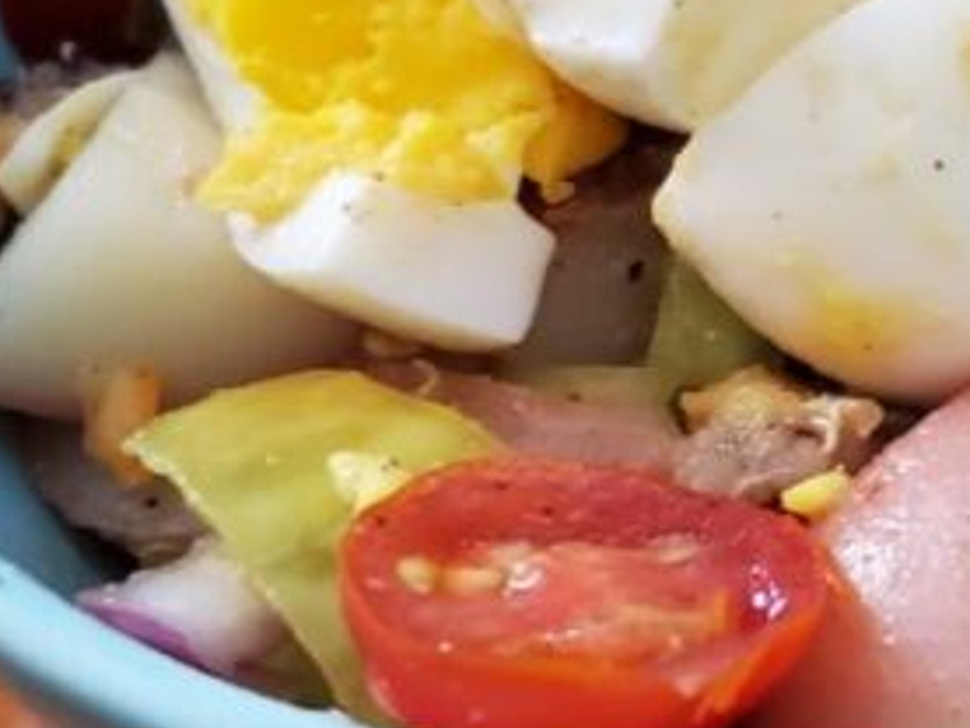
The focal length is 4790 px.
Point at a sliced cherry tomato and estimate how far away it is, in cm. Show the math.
Pixel: (576, 607)
Edges: (341, 600), (824, 614)
Size in pixels = sqrt((824 - 341)^2 + (614 - 600)^2) = 483 px
Real size: about 2.9 cm
Depth = focal length * real size / size in pixels = 4790 * 2.9 / 483 = 28.8 cm
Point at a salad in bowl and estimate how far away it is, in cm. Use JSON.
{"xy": [800, 145], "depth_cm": 30.5}
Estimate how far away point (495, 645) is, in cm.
27.9
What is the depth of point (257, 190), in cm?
31.5
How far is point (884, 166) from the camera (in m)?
0.304
